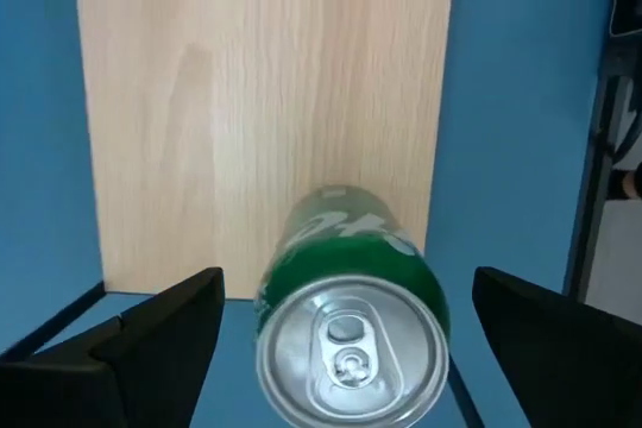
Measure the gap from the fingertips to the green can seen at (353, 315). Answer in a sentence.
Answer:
The green can seen at (353, 315) lies roughly 1.5 cm from the fingertips.
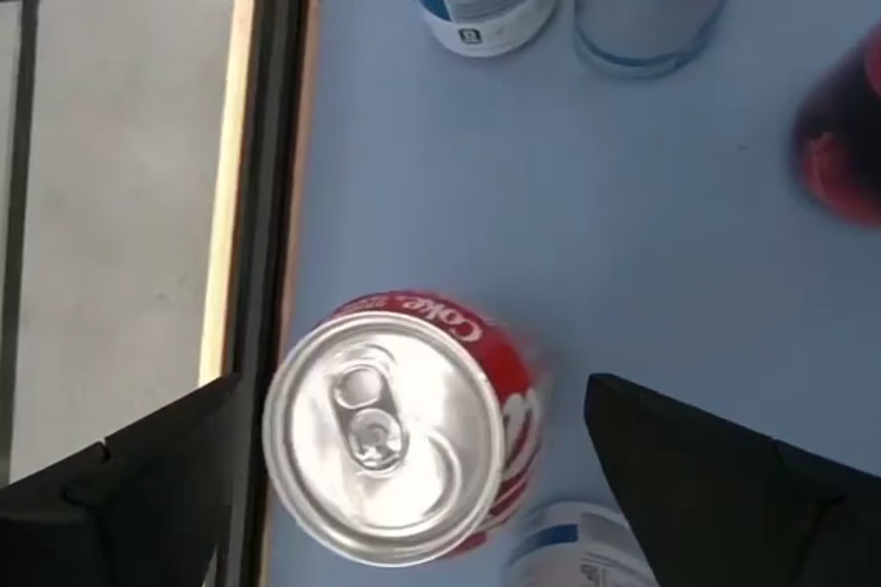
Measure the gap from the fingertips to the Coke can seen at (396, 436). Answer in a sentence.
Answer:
The Coke can seen at (396, 436) lies roughly 0.9 cm from the fingertips.
